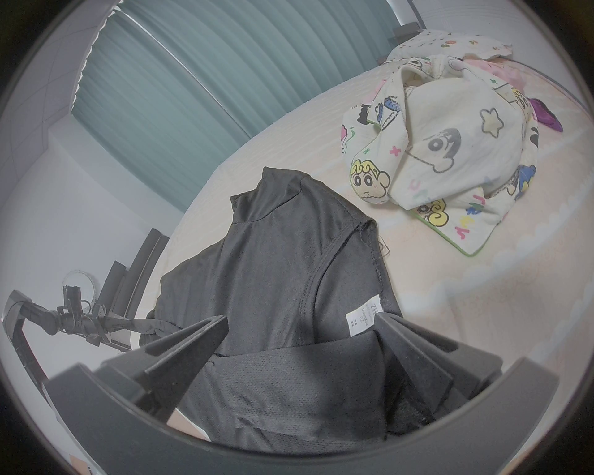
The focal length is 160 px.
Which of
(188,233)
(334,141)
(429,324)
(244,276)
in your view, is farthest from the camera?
(188,233)

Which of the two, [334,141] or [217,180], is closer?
[334,141]

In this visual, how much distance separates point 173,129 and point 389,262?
84.09 inches

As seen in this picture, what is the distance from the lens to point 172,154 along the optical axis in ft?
4.81

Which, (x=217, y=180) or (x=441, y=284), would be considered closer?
(x=441, y=284)

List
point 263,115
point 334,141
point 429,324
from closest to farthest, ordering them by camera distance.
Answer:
point 429,324 < point 334,141 < point 263,115

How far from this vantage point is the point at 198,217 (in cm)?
58.2

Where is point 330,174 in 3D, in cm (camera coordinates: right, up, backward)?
(5.1, 9.7, -23.2)

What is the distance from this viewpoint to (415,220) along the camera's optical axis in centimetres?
12.6

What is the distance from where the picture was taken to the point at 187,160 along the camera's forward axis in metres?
1.56

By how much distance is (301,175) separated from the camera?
0.792ft

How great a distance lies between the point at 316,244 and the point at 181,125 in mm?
1984

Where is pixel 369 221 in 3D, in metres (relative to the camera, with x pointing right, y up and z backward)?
(0.069, 0.015, -0.143)

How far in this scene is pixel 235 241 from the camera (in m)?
0.25

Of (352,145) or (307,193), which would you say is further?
(307,193)

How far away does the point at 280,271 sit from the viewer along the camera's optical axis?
176 mm

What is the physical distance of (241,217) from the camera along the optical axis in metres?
0.29

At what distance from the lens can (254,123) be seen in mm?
1266

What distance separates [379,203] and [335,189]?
7.5cm

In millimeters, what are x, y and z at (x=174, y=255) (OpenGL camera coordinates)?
(-463, -66, -518)

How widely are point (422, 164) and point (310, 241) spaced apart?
4.93 inches

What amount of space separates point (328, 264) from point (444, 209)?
11.4cm

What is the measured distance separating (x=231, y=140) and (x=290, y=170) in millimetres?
1559
